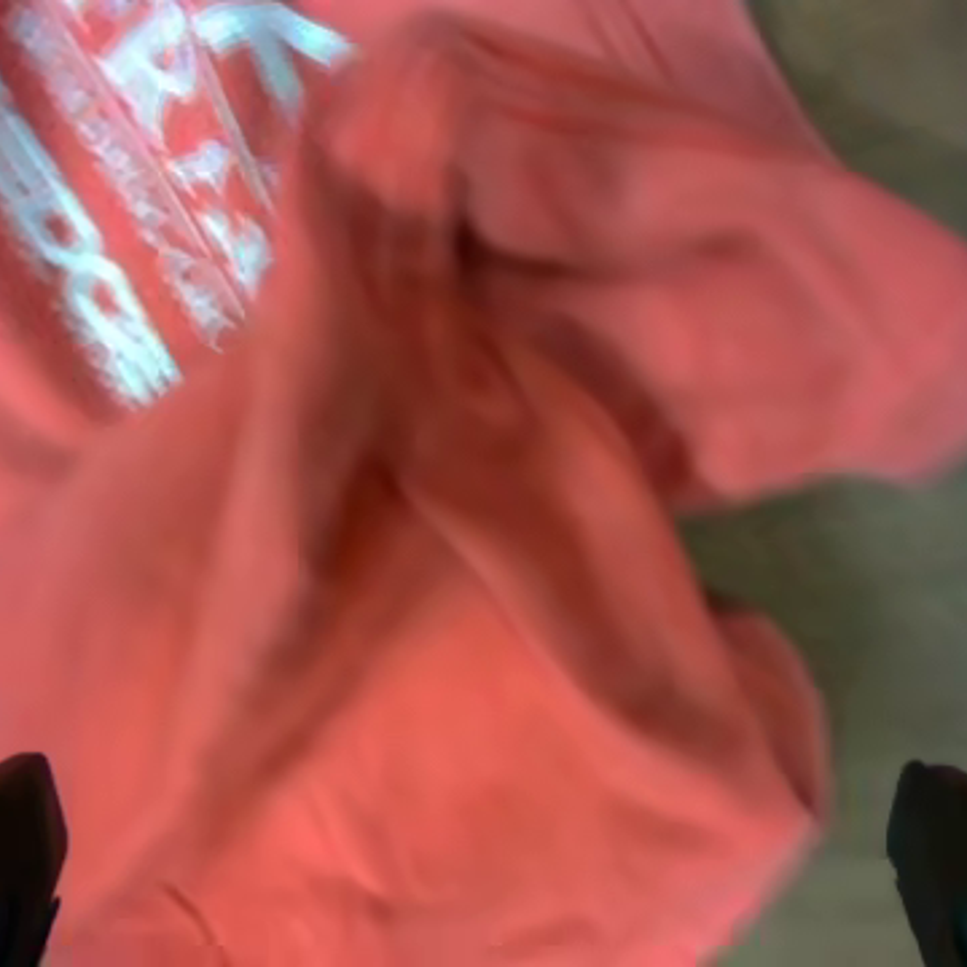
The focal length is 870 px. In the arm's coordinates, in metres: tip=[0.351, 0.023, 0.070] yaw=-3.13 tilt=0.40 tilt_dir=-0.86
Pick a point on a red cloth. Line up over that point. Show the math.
Red cloth: pixel (369, 670)
Spot straight below the gripper: (592, 629)
Offset right in the image ~ -0.046 m
Offset up in the image ~ -0.013 m
Image right, in the arm's axes = (cos(yaw), sin(yaw)) = (cos(-3.13), sin(-3.13)) = (-1.000, -0.012)
Image up, in the arm's axes = (-sin(yaw), cos(yaw)) = (0.012, -1.000)
Move = offset right * image right + offset up * image up = -0.046 * (-1.000, -0.012) + (-0.013) * (0.012, -1.000) = (0.046, 0.014) m
Target = tip + move = (0.351, 0.023) + (0.046, 0.014) = (0.397, 0.037) m
Length of the move = sqrt(0.046**2 + 0.014**2) = 0.048 m
Lined up before the move (within 0.02 m)? 0.048 >= 0.02, so no
